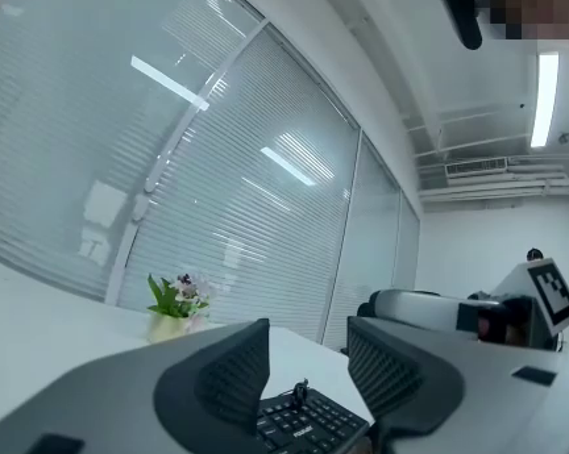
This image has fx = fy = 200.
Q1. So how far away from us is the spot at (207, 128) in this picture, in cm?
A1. 70.0 cm.

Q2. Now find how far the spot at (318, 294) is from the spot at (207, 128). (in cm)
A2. 98.3 cm.

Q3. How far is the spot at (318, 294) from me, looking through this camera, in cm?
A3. 109.2 cm.

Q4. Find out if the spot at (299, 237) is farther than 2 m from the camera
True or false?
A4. False.

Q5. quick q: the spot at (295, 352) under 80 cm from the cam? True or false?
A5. True.

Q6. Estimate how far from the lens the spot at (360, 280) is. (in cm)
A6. 139.3 cm.

